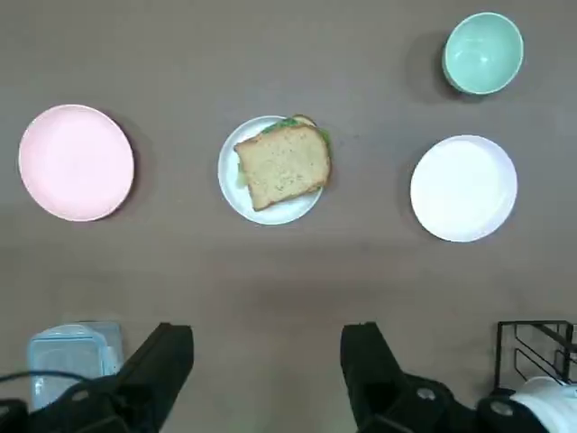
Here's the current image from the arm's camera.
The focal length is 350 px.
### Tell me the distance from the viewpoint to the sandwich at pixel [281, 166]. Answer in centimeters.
approx. 54.1cm

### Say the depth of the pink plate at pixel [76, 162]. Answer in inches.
approx. 24.2in

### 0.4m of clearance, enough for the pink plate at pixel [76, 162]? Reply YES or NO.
YES

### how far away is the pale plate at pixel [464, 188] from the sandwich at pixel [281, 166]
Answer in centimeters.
approx. 32.9cm

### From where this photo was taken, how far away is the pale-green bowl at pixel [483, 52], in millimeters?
approx. 572mm

